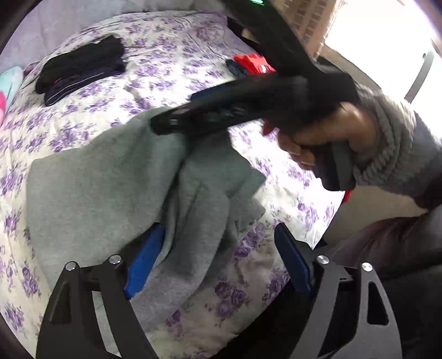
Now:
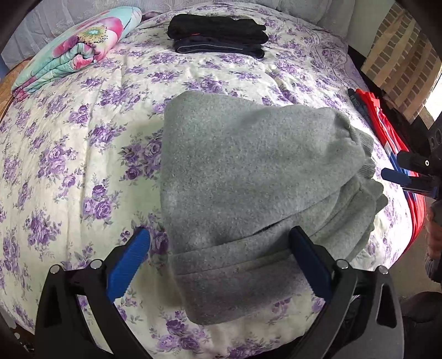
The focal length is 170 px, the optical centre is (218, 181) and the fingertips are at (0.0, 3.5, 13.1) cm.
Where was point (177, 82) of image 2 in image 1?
[45, 145]
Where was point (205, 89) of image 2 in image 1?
[65, 141]
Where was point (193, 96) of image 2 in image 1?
[35, 166]
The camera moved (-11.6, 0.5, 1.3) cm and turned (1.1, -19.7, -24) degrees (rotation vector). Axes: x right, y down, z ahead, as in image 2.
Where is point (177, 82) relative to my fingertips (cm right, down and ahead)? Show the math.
In image 1: (45, 145)
Lens distortion: too large to triangulate
Depth by eye ~ 26.0 cm
Right of the camera ~ -7.4 cm
Down from the camera ~ -17.7 cm
Offset = (right, down, depth) - fingertips = (-7.4, -17.7, 26.0) - (0.0, 3.5, 13.1) = (-7.4, -21.2, 12.9) cm
Between the fingers? no
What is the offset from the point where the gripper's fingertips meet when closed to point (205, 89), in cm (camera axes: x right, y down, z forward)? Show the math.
In image 1: (65, 141)
Lens distortion: too large to triangulate
Depth by eye ~ 25.8 cm
Right of the camera ~ -2.2 cm
Down from the camera ~ -15.7 cm
Offset = (right, down, depth) - fingertips = (-2.2, -15.7, 25.8) - (0.0, 3.5, 13.1) = (-2.2, -19.2, 12.7) cm
Between the fingers? no
